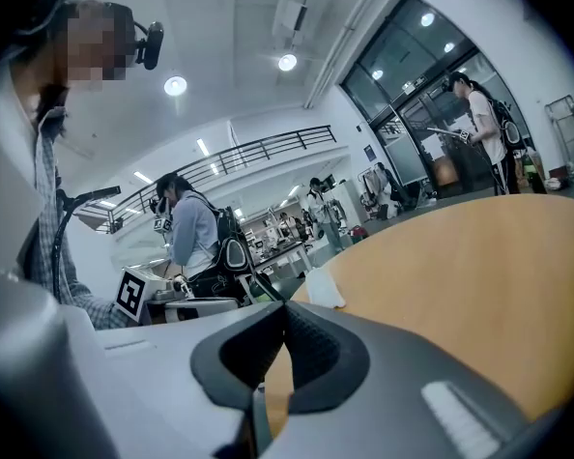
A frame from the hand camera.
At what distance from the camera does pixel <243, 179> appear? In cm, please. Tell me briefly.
The distance from the camera to pixel <243, 179> is 397.7 centimeters.
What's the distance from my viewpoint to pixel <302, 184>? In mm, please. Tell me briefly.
The camera sees pixel <302, 184> at a depth of 5314 millimeters.
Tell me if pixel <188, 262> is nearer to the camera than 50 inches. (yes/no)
yes
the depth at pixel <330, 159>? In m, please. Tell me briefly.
The distance from the camera to pixel <330, 159> is 4.442 meters.
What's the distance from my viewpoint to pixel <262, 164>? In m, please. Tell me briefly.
From where the picture was taken, pixel <262, 164> is about 3.982 meters away.
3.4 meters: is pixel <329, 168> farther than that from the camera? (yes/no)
yes
